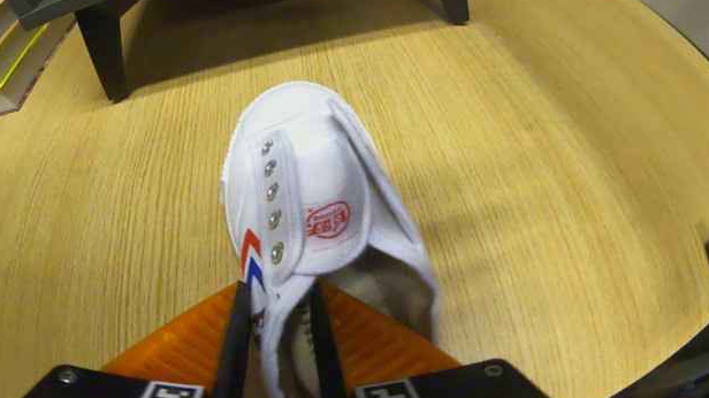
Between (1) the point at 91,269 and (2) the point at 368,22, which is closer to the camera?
(1) the point at 91,269

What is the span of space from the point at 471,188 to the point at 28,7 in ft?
0.998

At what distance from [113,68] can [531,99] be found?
1.016ft

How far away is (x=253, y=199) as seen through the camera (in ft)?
0.474

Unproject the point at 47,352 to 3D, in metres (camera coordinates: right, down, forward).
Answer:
(-0.170, 0.119, 0.152)

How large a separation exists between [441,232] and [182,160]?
161 mm

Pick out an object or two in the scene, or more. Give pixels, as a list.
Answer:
- white canvas shoe [319,189]

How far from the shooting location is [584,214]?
0.185 meters

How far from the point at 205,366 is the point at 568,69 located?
297 mm

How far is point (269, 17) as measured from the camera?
0.957 feet

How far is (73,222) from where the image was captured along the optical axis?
0.197 meters

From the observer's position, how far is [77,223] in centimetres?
19.7

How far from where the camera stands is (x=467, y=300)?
170 mm

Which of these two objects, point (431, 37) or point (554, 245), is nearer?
point (554, 245)

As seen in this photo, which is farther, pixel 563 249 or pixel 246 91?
pixel 246 91

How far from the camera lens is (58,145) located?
0.765 ft

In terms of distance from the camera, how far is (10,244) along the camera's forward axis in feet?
0.617

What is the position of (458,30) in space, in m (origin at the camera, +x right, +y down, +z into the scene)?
(0.089, -0.148, 0.266)
